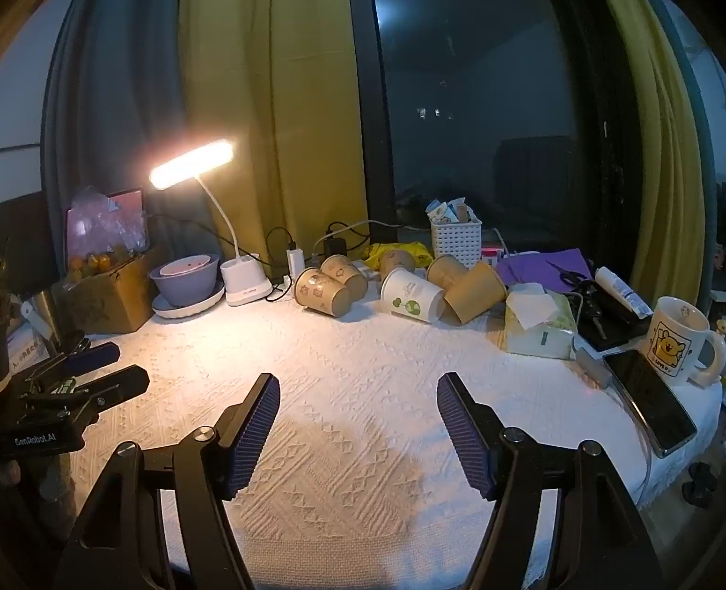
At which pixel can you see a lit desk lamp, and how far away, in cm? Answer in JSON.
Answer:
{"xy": [194, 165], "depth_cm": 38.2}

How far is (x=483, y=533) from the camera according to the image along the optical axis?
139 millimetres

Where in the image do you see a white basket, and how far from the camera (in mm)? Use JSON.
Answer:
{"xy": [456, 240], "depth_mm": 535}

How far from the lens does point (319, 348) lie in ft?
1.284

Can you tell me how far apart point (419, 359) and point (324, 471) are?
0.183 m

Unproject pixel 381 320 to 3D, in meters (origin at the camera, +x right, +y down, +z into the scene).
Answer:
(0.029, 0.040, 0.448)

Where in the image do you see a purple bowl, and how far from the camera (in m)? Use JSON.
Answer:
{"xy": [187, 280], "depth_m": 0.485}

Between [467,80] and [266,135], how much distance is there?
53.0cm

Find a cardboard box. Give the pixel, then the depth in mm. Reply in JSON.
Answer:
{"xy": [110, 294], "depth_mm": 396}

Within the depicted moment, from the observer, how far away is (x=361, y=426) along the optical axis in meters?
0.256

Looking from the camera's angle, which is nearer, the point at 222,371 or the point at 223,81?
the point at 222,371

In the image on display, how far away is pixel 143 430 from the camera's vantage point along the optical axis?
234 mm

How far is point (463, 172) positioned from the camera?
657 mm

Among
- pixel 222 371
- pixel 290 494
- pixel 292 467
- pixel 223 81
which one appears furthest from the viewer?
pixel 223 81

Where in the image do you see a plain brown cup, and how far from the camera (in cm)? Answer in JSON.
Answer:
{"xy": [477, 291], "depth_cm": 37.6}

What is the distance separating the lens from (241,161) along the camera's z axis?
19.43 inches

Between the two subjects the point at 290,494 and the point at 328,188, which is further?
the point at 328,188

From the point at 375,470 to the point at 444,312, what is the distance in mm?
284

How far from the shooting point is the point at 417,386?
0.988ft

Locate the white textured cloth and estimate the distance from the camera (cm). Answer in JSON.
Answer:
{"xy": [363, 369], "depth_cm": 34.0}

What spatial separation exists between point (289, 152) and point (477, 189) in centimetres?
47.8

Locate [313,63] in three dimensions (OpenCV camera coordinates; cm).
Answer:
(-9.3, -45.4, 42.4)

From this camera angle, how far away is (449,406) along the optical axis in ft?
0.334
